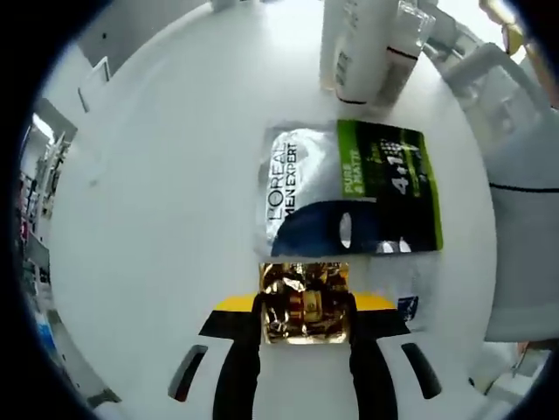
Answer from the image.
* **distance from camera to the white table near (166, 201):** 14cm.
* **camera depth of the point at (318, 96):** 16cm.
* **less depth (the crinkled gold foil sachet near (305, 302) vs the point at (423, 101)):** The crinkled gold foil sachet near (305, 302).
